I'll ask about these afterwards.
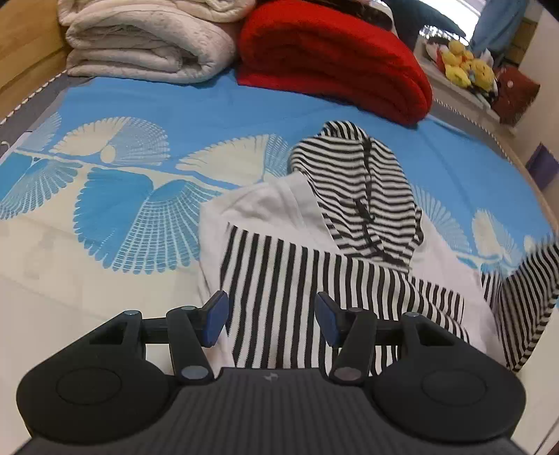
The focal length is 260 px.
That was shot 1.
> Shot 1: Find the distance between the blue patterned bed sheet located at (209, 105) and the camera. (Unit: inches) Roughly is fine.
Depth: 20 in.
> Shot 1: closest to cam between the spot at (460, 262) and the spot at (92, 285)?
The spot at (92, 285) is closer to the camera.
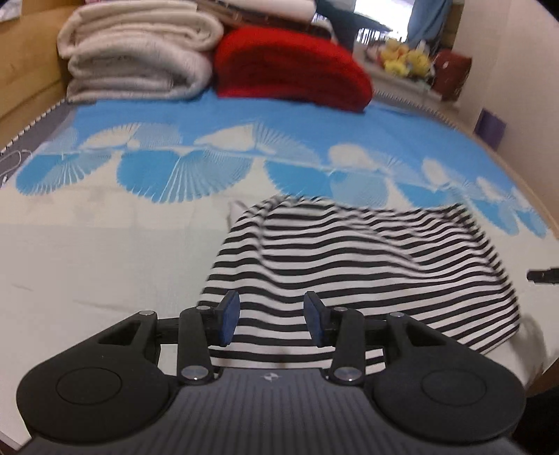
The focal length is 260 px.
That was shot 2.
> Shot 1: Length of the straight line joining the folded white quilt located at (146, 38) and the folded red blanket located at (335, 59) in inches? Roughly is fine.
Straight line: 20 in.
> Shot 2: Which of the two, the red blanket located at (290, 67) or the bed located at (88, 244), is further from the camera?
The red blanket is more distant.
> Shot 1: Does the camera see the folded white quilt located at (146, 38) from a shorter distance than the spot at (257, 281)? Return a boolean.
False
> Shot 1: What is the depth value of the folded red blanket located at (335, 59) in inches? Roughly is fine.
Its depth is about 21 in.
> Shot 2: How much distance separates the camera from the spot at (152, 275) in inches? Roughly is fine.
Close to 11 in.
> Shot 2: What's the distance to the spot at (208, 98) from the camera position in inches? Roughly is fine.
About 30 in.
